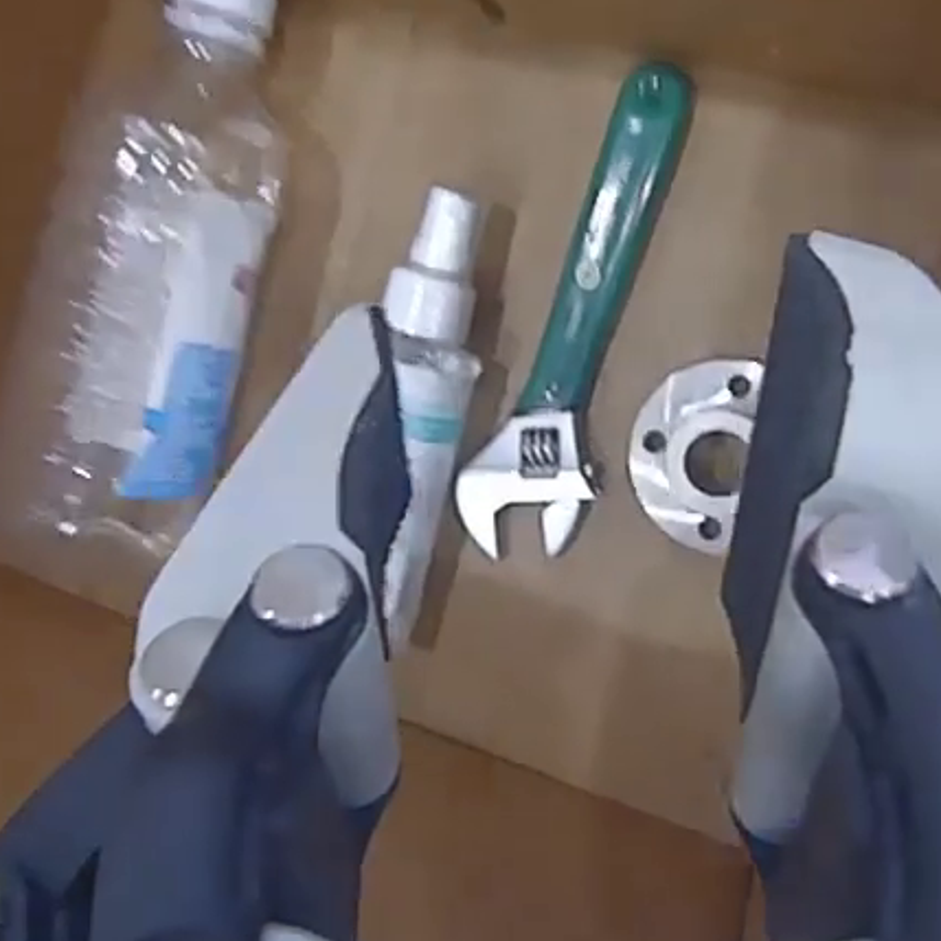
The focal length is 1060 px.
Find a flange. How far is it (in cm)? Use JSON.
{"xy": [687, 450], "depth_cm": 30.4}
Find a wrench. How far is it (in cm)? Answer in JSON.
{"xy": [580, 316], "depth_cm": 30.9}
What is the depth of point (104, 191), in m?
0.313
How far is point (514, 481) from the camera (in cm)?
31.5
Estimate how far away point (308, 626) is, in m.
0.084
